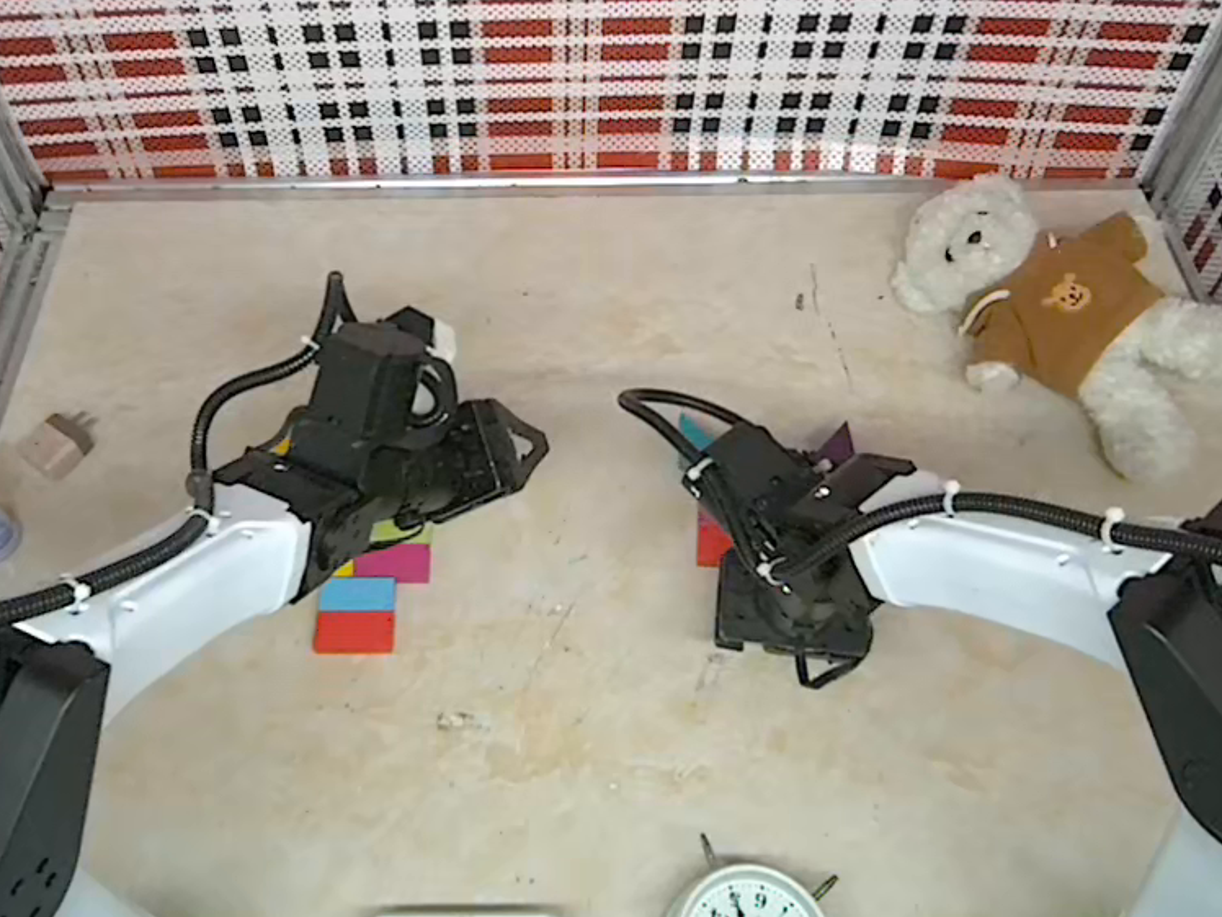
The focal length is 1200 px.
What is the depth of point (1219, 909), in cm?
56.5
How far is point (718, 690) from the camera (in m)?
0.903
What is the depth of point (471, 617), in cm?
94.2
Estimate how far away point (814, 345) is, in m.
1.113
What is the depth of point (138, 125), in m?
1.224
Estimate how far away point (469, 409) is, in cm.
80.1
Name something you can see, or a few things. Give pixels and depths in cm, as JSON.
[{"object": "red block", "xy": [332, 633], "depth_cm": 91.5}, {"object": "small brown white object", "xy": [57, 445], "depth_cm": 101.5}]
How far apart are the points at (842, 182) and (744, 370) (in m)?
0.327
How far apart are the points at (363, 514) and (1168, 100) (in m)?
0.940
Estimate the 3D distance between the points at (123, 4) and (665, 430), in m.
0.676
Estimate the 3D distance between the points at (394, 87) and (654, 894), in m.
0.766
